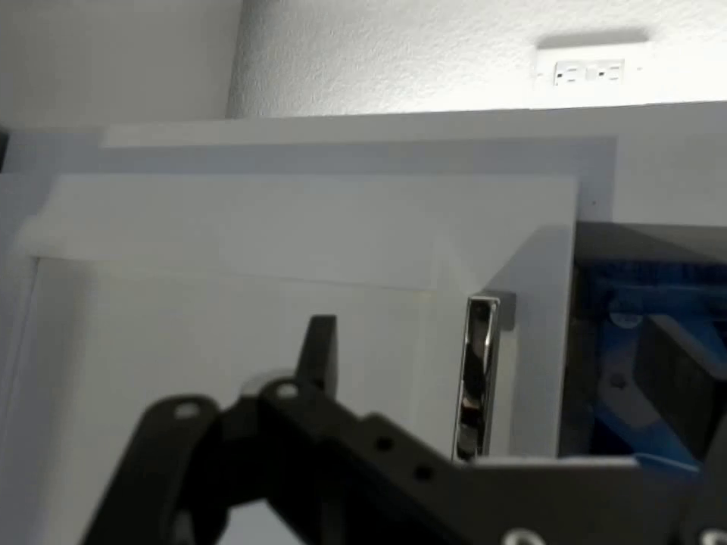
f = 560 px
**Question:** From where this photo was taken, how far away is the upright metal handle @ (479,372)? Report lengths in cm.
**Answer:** 21.5 centimetres

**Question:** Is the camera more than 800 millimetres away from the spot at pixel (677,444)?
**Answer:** no

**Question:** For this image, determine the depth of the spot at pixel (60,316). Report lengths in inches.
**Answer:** 13.8 inches

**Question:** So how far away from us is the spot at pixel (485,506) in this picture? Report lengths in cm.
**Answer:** 7.5 centimetres

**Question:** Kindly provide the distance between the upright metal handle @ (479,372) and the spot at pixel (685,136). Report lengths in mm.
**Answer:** 145 millimetres

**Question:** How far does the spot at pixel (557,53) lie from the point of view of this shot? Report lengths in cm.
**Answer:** 59.6 centimetres

